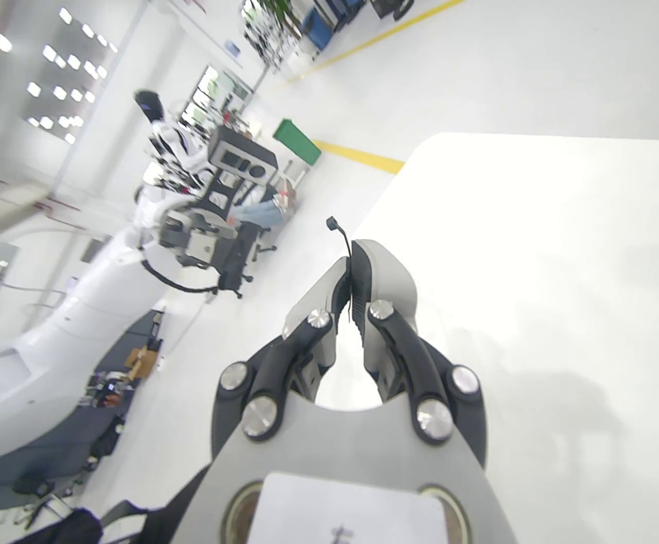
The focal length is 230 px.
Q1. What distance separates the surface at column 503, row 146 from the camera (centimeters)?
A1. 33.0 centimeters

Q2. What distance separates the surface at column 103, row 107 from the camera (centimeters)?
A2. 472.2 centimeters

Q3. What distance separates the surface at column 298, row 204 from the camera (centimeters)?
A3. 238.2 centimeters

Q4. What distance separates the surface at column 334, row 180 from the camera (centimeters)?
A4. 206.5 centimeters

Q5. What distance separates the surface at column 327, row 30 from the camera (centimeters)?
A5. 407.7 centimeters

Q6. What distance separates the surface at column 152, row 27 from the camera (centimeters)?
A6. 468.9 centimeters

